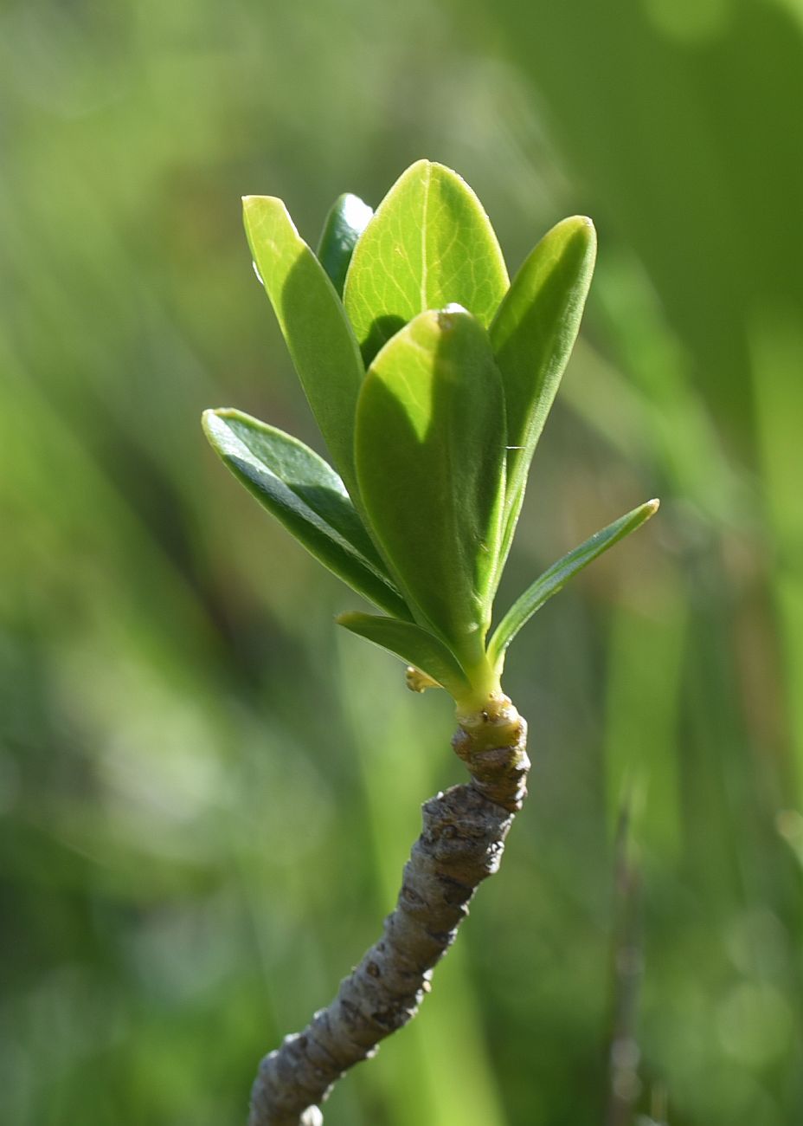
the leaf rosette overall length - 50mm
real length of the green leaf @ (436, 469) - 32mm
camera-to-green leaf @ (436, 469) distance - 164mm
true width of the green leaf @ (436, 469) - 13mm
